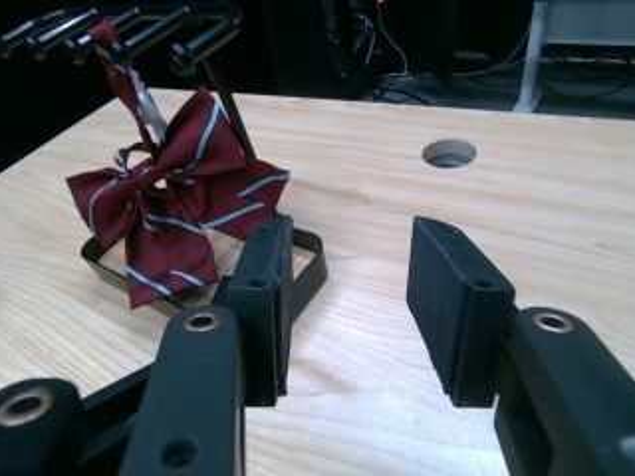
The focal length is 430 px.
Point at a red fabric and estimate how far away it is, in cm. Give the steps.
Location: (223, 189)
Edges: (133, 307), (203, 89)
Size in the image = √((203 - 133)² + (307 - 89)²) = 229 px
Real size ≈ 15.3 cm
Depth = focal length × real size / size in the image = 430 × 15.3 / 229 = 28.7 cm
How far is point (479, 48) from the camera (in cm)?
188.3
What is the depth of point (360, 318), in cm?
29.3
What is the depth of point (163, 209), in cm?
30.3
